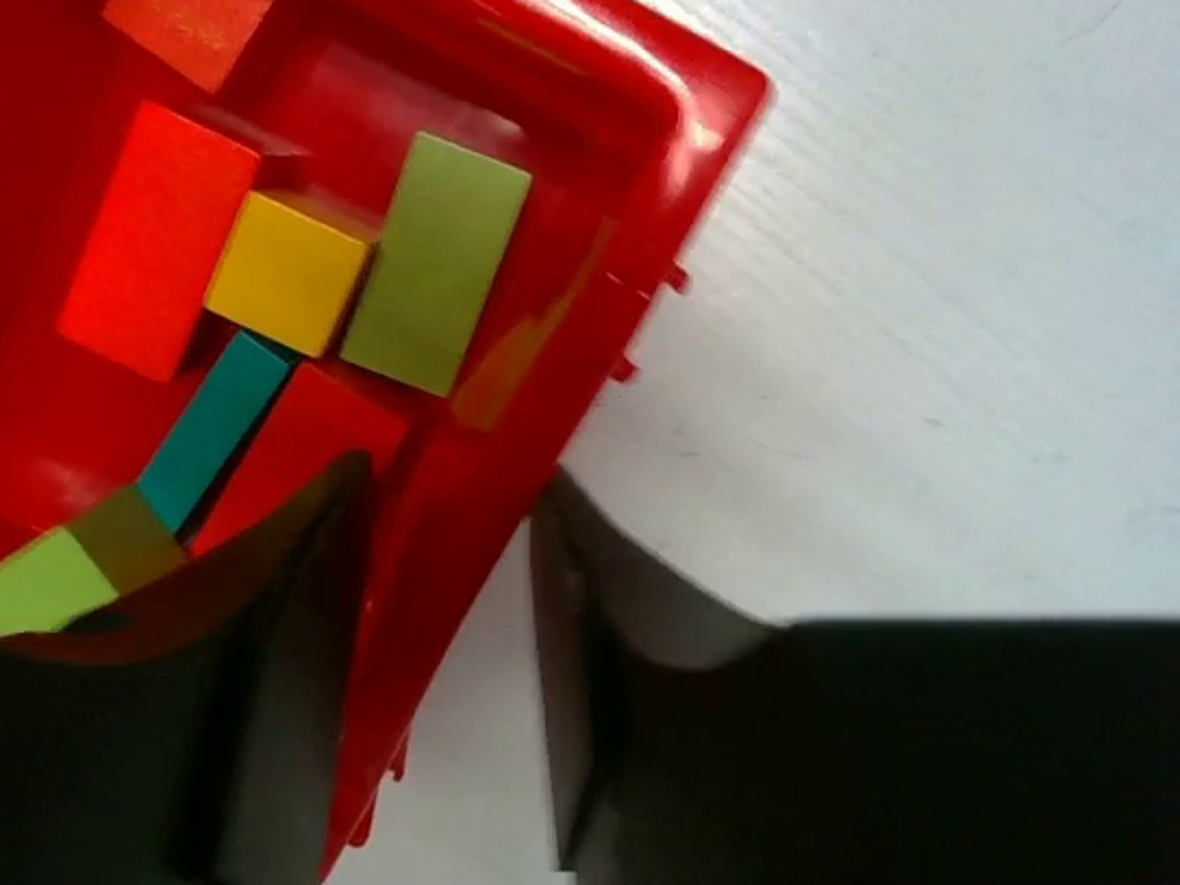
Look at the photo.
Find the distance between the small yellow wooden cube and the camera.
About 162mm from the camera.
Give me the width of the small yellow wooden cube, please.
That'd be about 26mm.
